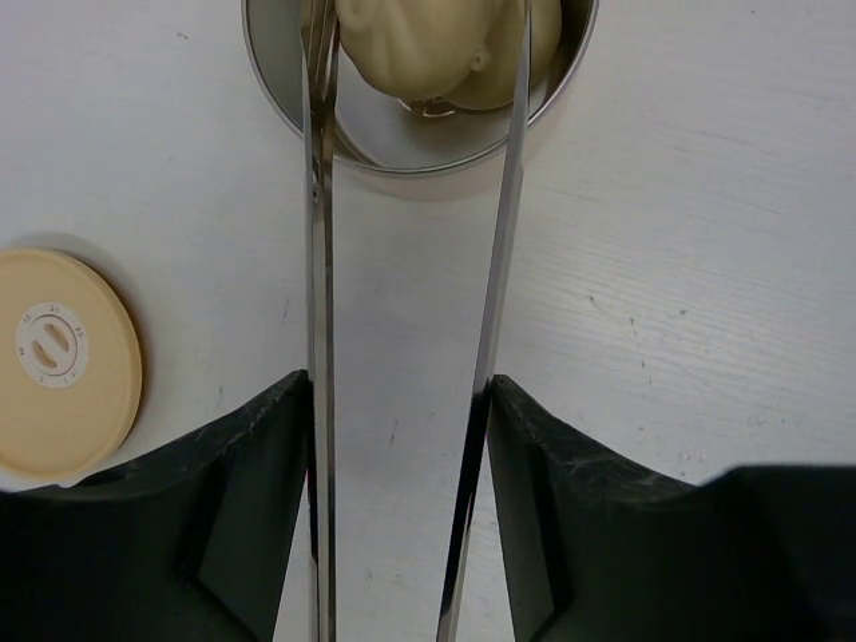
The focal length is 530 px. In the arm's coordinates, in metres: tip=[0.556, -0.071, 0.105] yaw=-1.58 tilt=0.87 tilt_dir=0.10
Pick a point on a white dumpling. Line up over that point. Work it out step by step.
White dumpling: pixel (411, 47)
Going straight down, the gripper lands at: (434, 359)
Error right in the picture ≈ 0.006 m (as if seen from straight overhead; perspective puts the point's pixel left of the landing spot)
Error up in the picture ≈ 0.089 m
Picture right, in the arm's axes = (cos(yaw), sin(yaw)) = (cos(-1.58), sin(-1.58)) = (-0.009, -1.000)
Picture up, in the arm's axes = (-sin(yaw), cos(yaw)) = (1.000, -0.009)
Move = error right × picture right + error up × picture up = 0.006 × (-0.009, -1.000) + 0.089 × (1.000, -0.009) = (0.089, -0.007) m
Target = tip + move = (0.556, -0.071) + (0.089, -0.007) = (0.645, -0.078) m
Length of the move = √(0.089² + (-0.007)²) = 0.089 m
Lined up already (within 0.02 m)? 0.089 ≥ 0.02, so no
